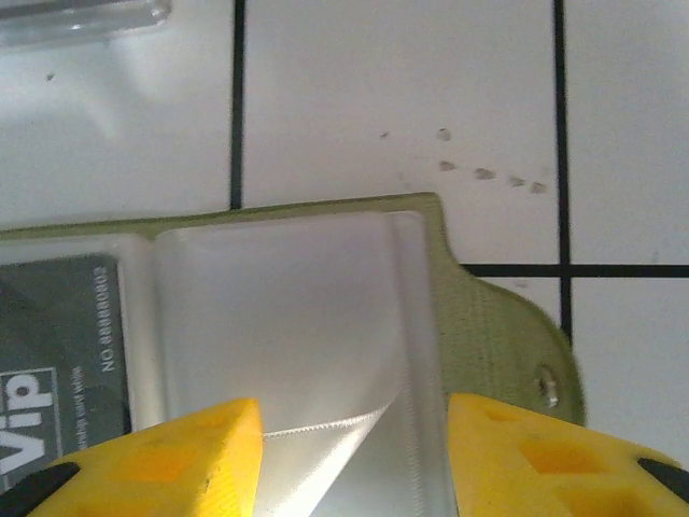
- sideways move to the dark grey credit card at pixel column 62, row 376 (inches; count right as positive): -3.0
- end effector approach distance the dark grey credit card at pixel column 62, row 376 (inches): 0.7
